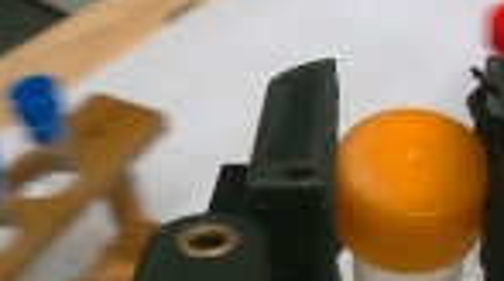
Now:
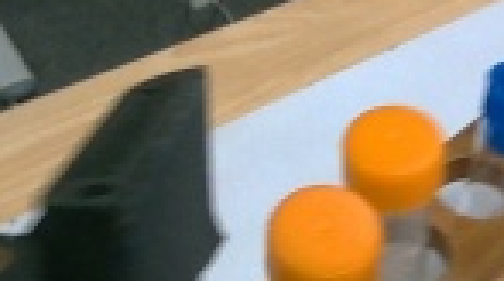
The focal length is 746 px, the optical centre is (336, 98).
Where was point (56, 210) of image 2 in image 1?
on the gripper
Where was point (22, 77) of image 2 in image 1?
out of view
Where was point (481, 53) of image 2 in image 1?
hidden
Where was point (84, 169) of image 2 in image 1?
on the gripper
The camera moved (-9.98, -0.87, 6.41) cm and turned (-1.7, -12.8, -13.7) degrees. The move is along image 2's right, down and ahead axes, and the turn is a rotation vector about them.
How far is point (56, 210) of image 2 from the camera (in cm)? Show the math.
Same point in image 1: it moves with the camera, so can't triangulate
Depth ≈ 7.2 cm
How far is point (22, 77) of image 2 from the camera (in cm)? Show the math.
Same point in image 1: out of view, so can't triangulate
Depth ≈ 133.8 cm
